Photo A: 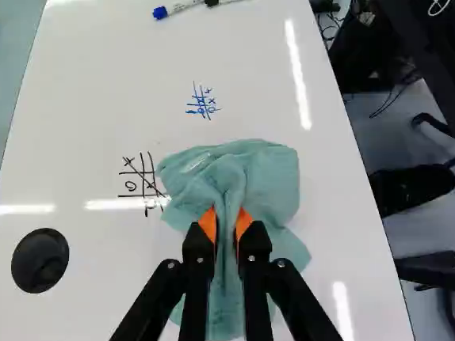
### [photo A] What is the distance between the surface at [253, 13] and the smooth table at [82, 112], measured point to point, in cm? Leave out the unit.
39.9

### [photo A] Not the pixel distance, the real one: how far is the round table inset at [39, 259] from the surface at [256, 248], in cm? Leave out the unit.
33.2

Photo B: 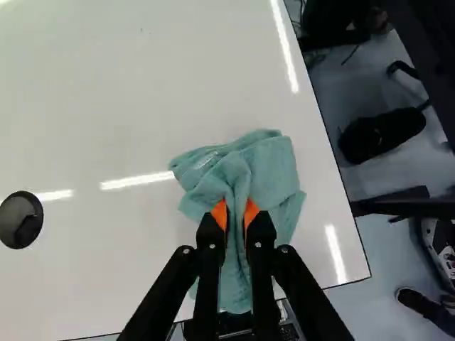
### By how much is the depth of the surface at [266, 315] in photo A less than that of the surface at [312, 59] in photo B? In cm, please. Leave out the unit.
106.5

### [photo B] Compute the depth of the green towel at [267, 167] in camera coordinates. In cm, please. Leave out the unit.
19.7

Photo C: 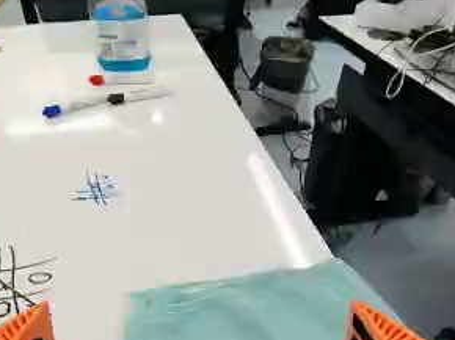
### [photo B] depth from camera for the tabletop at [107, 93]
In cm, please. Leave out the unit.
28.3

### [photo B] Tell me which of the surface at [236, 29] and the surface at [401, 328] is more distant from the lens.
surface at [401, 328]

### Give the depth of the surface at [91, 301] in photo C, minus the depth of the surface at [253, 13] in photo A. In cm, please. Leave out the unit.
-8.5

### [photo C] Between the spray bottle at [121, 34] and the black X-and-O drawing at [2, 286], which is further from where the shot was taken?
spray bottle

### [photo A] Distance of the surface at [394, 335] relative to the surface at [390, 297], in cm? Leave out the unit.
4.7

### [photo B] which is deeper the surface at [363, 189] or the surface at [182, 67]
surface at [363, 189]

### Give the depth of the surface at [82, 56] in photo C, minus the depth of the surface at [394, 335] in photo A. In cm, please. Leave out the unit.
65.0

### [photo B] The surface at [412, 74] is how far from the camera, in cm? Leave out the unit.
103.1

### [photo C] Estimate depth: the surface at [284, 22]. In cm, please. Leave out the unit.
362.8

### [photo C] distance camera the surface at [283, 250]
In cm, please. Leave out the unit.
41.0

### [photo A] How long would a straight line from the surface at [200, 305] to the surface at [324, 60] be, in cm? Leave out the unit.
45.0

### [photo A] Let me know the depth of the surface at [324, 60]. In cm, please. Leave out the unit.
38.1

